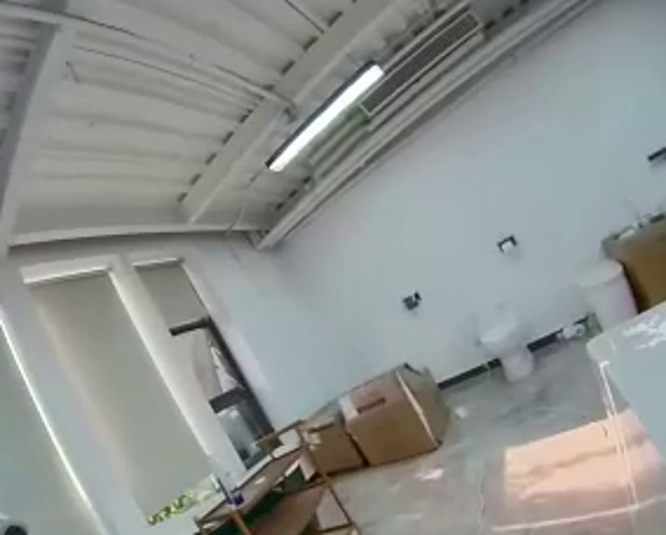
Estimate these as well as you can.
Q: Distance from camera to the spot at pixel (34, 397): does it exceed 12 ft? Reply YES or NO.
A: NO
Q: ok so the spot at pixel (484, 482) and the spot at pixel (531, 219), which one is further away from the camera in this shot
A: spot at pixel (531, 219)
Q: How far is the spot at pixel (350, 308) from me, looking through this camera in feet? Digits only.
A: 13.5
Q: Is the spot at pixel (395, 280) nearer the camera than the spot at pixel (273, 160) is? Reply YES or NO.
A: NO
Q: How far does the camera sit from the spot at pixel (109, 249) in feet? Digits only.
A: 8.2
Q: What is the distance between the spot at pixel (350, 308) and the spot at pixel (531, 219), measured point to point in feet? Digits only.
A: 6.6
